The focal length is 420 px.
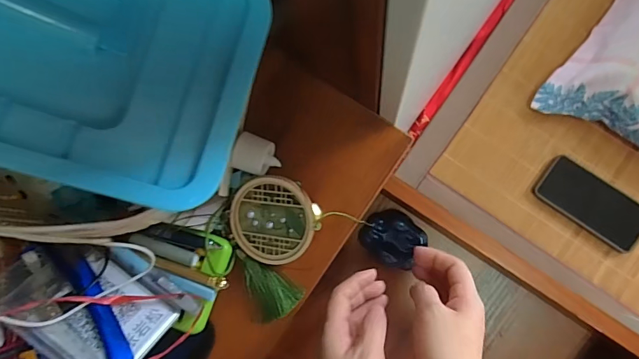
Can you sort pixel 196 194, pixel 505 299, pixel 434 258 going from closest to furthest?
pixel 196 194 → pixel 434 258 → pixel 505 299

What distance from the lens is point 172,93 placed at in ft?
0.784

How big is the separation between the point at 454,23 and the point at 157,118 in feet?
1.949

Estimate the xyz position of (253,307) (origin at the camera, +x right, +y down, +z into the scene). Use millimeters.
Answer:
(-62, 120, 393)

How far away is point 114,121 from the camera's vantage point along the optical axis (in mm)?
224

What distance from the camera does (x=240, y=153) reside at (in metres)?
0.384

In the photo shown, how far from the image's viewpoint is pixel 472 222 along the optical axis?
2.242 feet

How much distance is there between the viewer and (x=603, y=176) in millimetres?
673

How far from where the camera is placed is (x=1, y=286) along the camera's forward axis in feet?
1.124

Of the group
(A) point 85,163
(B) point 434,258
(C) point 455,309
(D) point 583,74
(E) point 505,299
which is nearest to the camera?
(A) point 85,163

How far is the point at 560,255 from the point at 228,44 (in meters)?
0.639

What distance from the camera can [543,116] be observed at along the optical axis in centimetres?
68.7

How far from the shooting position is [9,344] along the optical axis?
0.333 metres

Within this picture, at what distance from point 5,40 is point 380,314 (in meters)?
0.313

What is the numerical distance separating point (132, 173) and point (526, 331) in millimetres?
507

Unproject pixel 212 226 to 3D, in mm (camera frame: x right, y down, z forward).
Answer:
(-96, 42, 380)

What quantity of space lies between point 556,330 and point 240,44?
511mm

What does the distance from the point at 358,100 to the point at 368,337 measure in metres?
0.213

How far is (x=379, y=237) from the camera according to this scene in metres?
0.540

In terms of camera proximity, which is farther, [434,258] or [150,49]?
[434,258]

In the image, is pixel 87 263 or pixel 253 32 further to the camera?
pixel 87 263

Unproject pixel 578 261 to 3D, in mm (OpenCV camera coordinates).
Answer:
(411, 131, 666)

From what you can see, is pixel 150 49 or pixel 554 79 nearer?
pixel 150 49
